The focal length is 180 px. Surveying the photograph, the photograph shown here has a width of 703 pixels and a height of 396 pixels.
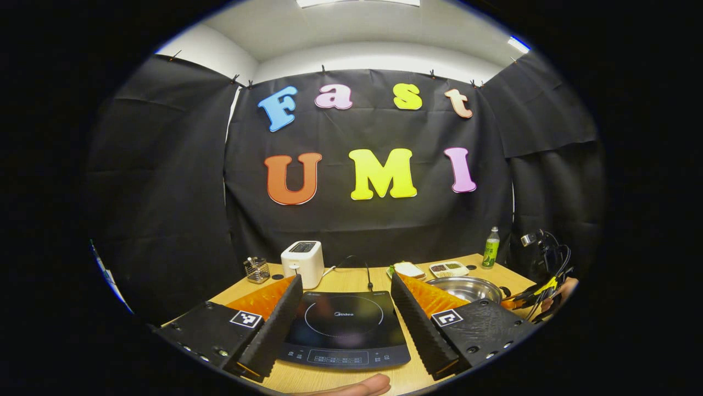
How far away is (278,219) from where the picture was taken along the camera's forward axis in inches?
33.48

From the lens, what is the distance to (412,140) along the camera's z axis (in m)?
0.888

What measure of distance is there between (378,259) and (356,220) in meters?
0.264

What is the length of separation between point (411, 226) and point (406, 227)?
0.030m

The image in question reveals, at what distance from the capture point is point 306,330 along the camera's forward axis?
0.879 ft

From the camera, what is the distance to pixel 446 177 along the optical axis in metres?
0.836

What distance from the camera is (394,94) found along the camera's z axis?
2.947 ft

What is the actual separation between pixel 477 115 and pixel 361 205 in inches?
40.94

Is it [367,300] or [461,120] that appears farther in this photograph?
[461,120]

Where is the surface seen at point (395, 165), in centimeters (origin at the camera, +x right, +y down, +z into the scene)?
(24.1, -20.6, 88.0)

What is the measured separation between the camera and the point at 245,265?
528 mm

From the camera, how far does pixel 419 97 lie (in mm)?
901

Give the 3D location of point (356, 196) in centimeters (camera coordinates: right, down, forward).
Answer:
(3.6, -2.5, 87.4)

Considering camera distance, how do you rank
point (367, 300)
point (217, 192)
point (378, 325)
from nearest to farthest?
1. point (378, 325)
2. point (367, 300)
3. point (217, 192)

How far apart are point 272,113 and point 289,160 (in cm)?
40.9

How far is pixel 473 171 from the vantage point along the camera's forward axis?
808 mm

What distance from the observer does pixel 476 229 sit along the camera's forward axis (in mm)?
775

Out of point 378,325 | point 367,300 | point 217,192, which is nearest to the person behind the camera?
point 378,325

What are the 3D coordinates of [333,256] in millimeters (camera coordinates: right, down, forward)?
(-81, 321, 853)

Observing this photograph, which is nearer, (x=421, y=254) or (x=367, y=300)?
(x=367, y=300)

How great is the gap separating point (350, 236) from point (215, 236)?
731 millimetres

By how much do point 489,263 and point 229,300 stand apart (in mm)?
973

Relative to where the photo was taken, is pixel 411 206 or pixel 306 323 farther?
pixel 411 206
